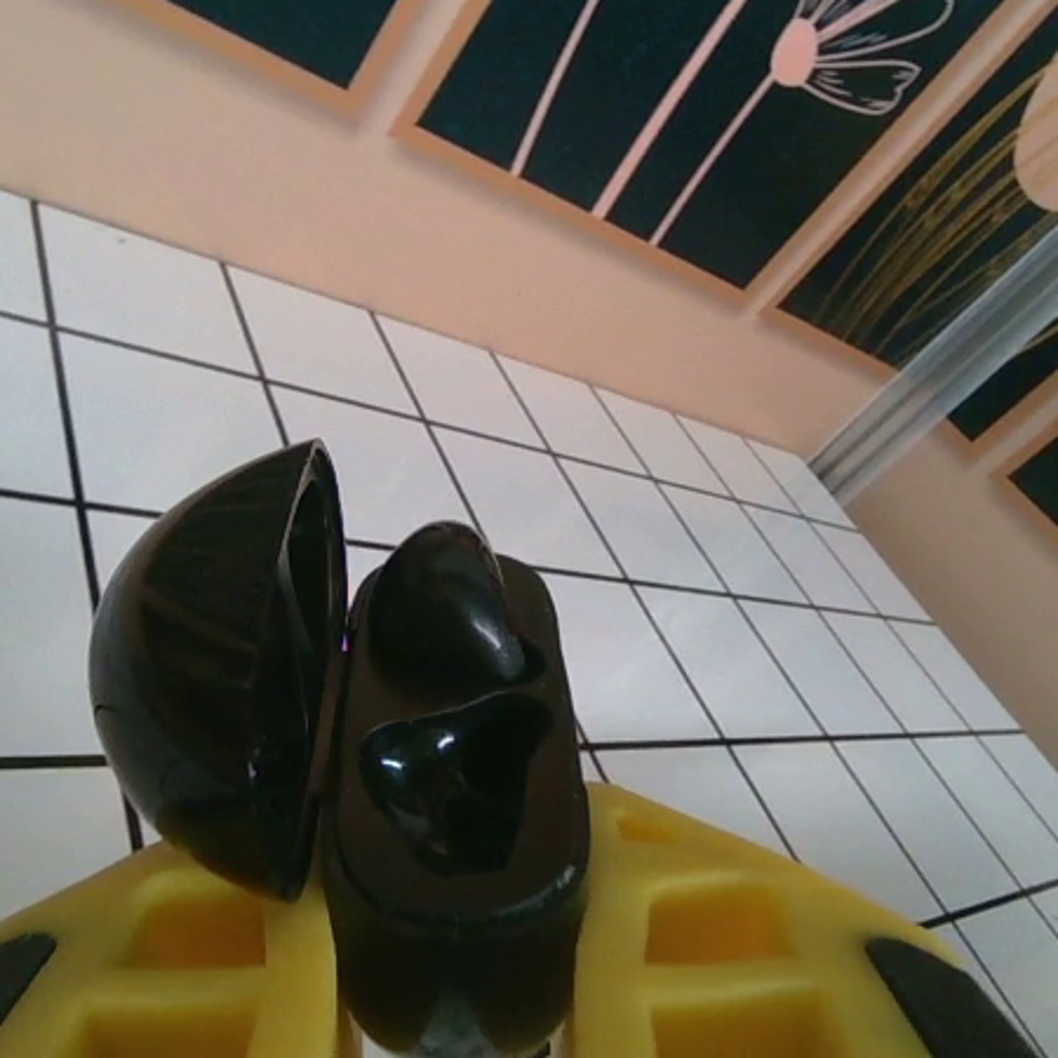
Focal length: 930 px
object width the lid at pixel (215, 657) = 2.1 cm
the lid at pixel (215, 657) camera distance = 6.5 cm
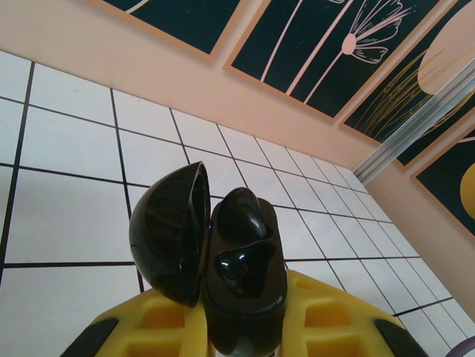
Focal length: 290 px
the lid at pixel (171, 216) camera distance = 7.3 cm
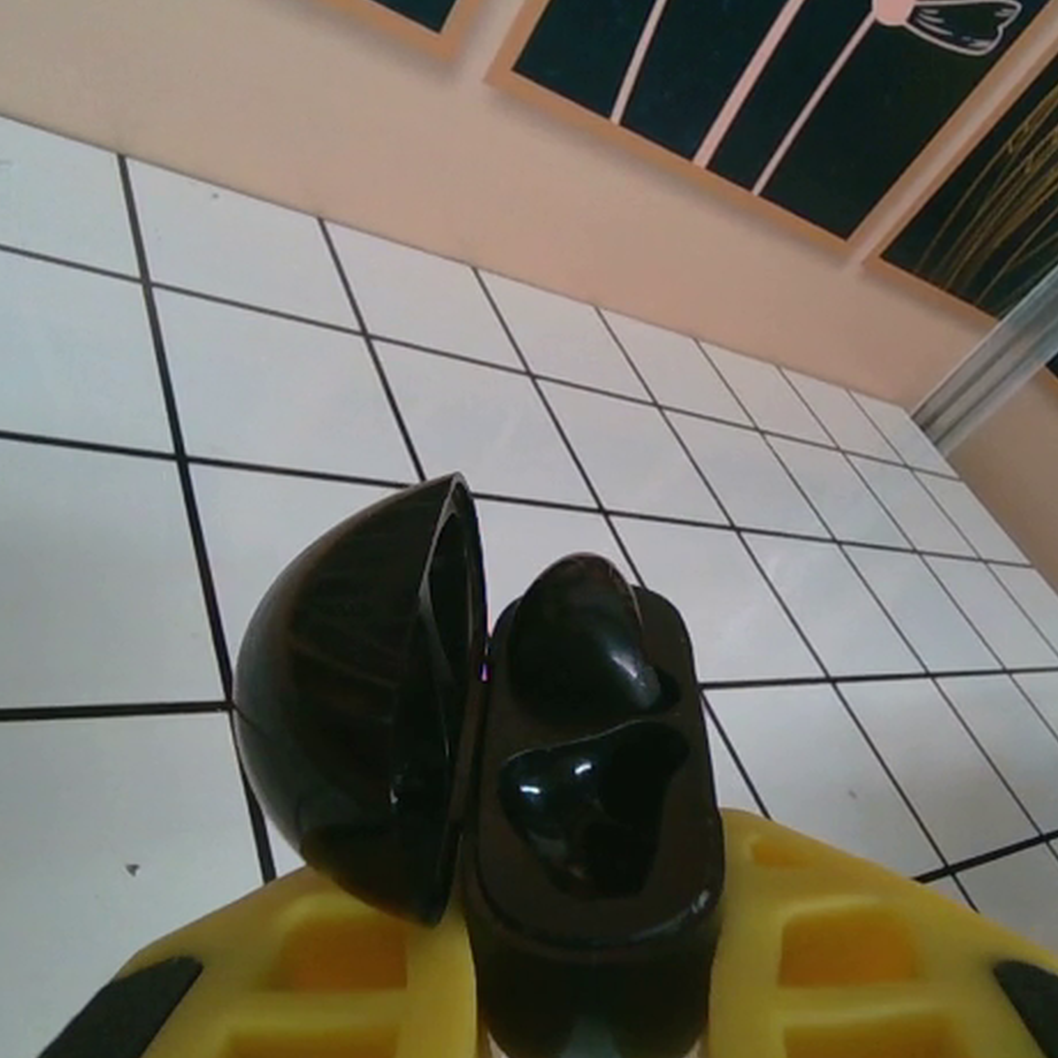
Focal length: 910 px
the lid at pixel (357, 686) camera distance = 6.5 cm
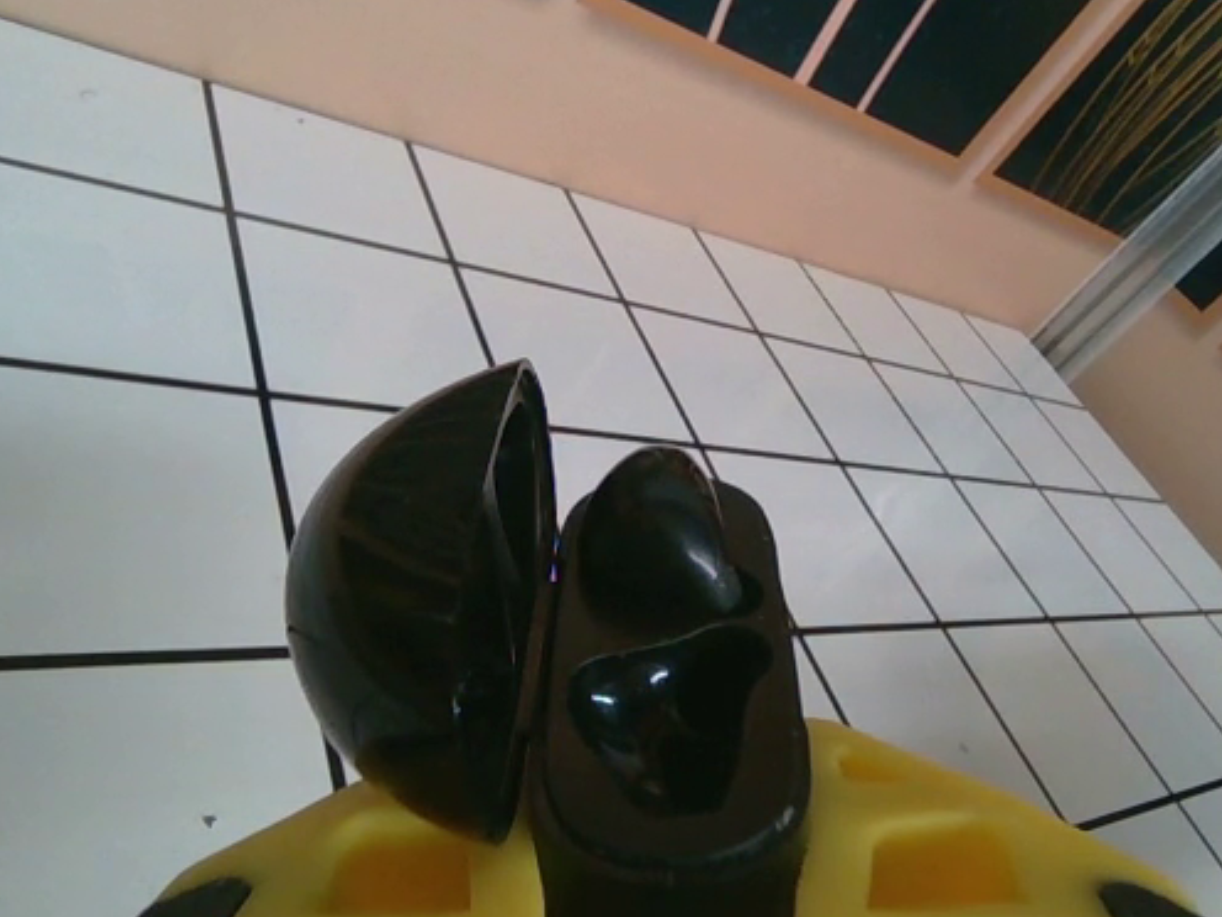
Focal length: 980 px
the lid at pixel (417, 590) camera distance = 7.1 cm
